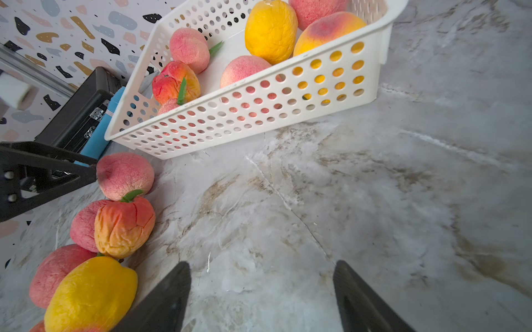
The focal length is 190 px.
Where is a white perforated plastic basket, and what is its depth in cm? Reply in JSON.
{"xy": [333, 74], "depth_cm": 15.4}
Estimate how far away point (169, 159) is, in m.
0.306
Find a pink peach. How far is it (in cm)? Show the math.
Position in the image: (246, 65)
Edges: (221, 76), (262, 58)
Apparent size = √((262 − 221)² + (76 − 58)²) = 45 px
True size ≈ 4.7 cm
Distance = focal length × true size / apparent size = 190 × 4.7 / 45 = 19.8 cm
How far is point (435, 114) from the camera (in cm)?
15.6
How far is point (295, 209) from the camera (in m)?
0.179
